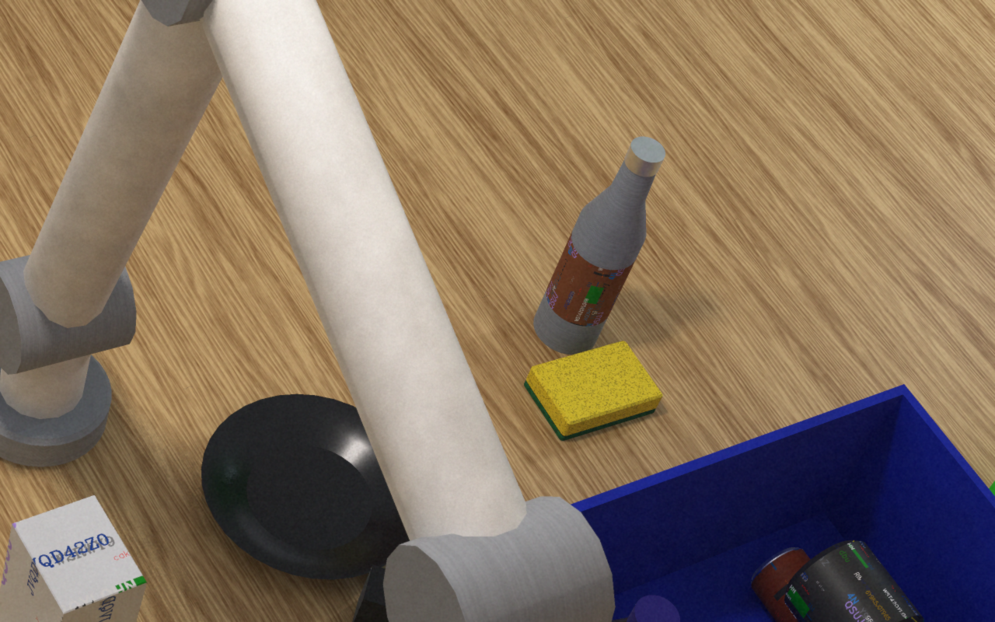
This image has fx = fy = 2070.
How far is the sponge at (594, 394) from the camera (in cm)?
188.4
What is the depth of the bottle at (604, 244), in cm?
179.6
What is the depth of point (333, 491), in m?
1.671
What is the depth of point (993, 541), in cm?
163.9
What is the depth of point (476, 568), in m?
1.055
